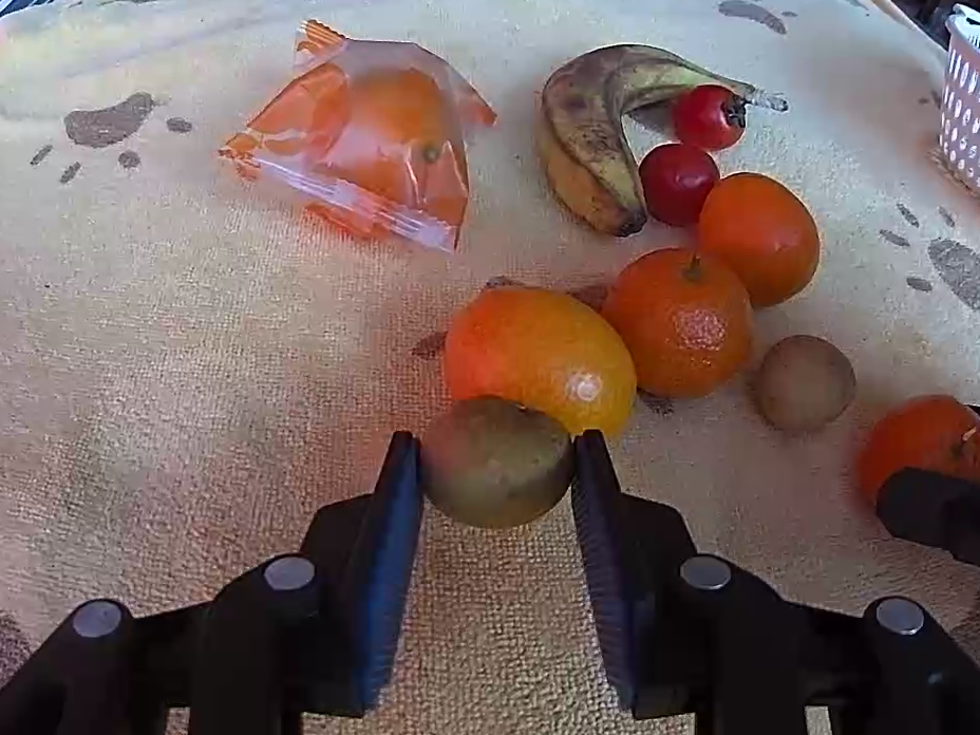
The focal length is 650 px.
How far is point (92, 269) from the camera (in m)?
0.18
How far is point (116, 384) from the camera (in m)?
0.15
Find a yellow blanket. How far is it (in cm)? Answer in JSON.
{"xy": [66, 361], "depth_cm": 15.3}
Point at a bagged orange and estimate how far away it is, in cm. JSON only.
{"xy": [371, 128], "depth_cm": 17.3}
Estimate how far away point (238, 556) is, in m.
0.12
